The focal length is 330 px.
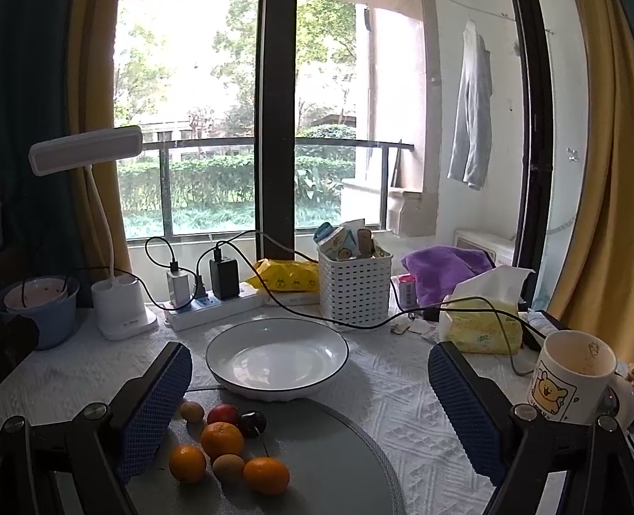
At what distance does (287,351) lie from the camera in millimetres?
431

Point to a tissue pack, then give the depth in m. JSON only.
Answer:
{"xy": [483, 325], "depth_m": 0.407}

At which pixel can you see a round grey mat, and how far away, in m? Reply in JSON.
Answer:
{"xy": [340, 505], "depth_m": 0.206}

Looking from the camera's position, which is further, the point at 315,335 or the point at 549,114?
the point at 549,114

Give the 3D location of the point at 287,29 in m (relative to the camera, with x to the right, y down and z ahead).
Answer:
(-0.055, -0.452, 0.530)

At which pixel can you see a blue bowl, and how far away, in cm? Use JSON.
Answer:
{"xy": [42, 307], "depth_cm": 33.4}

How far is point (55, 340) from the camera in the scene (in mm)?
371

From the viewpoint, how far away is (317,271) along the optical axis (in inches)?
23.24

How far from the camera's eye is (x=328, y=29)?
5.340 feet

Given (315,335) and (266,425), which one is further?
(315,335)

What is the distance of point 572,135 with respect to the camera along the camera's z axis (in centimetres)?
131.5

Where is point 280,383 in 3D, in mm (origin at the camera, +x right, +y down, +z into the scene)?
(-42, 149, 362)

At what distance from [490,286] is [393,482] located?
286mm

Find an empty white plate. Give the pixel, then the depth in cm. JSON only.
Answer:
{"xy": [277, 360], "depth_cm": 41.0}

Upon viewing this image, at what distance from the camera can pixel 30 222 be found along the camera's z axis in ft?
1.476

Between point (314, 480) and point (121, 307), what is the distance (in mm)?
412

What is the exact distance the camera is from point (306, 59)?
1.692 meters

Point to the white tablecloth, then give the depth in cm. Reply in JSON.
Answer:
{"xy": [420, 415], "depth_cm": 30.7}

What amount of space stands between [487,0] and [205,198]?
2.238 meters

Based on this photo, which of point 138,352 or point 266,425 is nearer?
point 266,425

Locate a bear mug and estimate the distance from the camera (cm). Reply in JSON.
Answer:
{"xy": [573, 383], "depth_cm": 22.4}

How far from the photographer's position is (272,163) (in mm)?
621

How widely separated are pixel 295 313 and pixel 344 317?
0.104 metres
